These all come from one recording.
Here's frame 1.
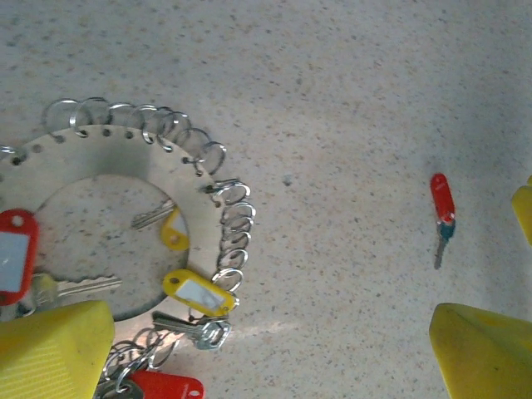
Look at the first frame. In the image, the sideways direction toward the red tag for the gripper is left.
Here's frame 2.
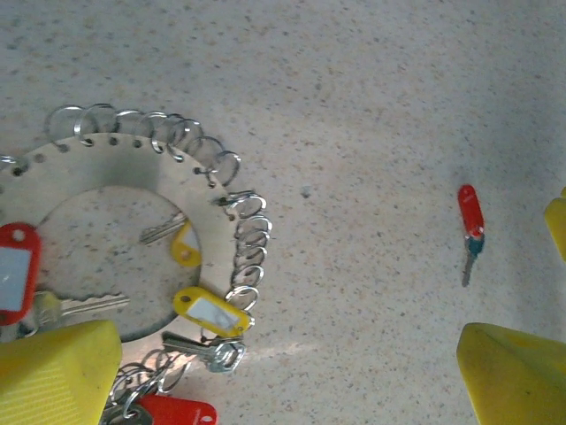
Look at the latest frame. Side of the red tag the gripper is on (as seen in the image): right
